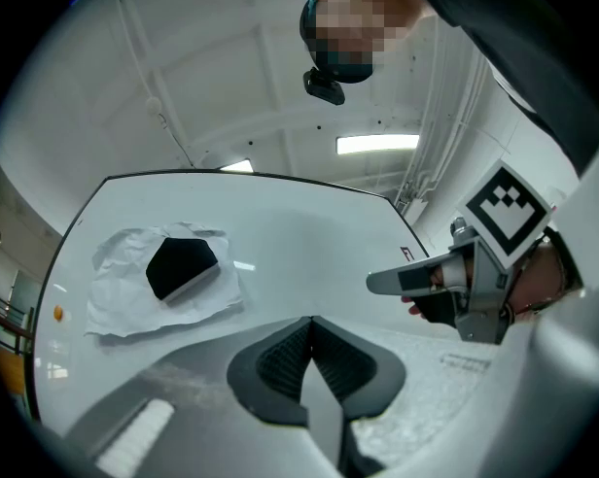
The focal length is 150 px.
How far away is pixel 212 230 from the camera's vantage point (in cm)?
26.7

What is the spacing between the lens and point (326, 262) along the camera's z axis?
1.008 feet

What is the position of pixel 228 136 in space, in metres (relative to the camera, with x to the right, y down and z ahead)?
(-1.081, -1.538, 1.830)

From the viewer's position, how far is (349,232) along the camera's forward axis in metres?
0.390

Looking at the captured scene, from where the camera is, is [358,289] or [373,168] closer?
[358,289]

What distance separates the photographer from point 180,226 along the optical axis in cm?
25.4

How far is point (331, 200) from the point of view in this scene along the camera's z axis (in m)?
0.463

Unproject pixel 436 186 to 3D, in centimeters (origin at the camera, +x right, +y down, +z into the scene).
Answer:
(272.0, -108.3, 217.3)

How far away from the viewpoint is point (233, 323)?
0.194m

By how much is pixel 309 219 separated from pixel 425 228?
4007mm

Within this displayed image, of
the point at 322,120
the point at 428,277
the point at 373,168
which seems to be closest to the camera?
the point at 428,277

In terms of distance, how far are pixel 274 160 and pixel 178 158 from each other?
1432 millimetres

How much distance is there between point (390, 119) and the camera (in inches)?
69.86

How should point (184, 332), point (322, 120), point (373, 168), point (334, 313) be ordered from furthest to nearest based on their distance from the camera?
point (373, 168) > point (322, 120) > point (334, 313) > point (184, 332)

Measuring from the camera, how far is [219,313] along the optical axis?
0.643 ft

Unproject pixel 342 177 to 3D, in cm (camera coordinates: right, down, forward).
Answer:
(83.5, -121.0, 266.2)

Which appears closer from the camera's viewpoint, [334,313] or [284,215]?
[334,313]

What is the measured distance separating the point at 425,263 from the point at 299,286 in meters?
0.202

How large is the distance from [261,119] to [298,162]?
90.8 cm

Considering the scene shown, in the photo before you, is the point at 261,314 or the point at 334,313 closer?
the point at 261,314

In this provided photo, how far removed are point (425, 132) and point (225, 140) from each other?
3.233m

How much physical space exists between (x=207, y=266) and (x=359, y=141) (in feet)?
6.214

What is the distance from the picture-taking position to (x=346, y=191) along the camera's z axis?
53.4cm
